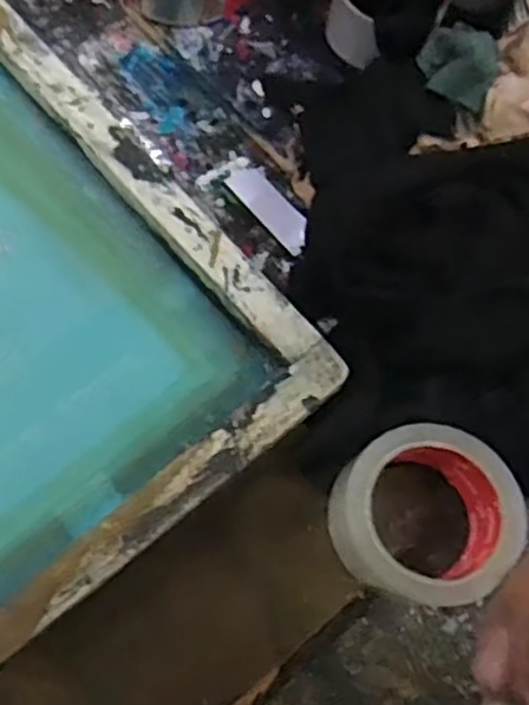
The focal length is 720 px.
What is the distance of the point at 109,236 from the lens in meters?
0.515

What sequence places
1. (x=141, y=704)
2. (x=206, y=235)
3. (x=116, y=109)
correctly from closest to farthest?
(x=206, y=235)
(x=116, y=109)
(x=141, y=704)

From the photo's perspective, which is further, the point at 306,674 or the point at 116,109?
the point at 116,109

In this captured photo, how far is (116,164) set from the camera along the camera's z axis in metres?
0.496

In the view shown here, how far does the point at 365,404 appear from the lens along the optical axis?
47.1 cm

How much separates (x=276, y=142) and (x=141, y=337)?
0.182m

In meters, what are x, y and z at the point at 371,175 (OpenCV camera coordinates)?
(0.068, -0.117, 0.486)

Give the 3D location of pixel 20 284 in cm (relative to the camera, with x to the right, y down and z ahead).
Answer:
(-17.6, -4.9, 50.1)

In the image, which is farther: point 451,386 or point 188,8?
point 188,8

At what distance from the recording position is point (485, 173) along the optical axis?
1.591ft

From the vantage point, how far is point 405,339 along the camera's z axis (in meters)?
0.475

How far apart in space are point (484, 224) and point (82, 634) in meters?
0.487

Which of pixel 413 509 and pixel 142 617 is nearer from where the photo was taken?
pixel 413 509

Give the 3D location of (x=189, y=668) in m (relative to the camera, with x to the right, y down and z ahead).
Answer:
(-0.072, 0.296, 0.670)

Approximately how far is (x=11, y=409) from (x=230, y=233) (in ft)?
0.658

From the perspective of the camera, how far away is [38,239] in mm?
510

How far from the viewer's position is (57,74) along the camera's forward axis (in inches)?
20.21

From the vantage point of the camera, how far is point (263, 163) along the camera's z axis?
54.9 cm

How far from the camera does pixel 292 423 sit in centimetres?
45.2

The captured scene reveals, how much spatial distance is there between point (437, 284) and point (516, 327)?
62 millimetres

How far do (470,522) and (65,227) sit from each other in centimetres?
34.1

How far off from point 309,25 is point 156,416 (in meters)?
0.342

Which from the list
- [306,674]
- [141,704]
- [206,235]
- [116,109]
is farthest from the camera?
[141,704]
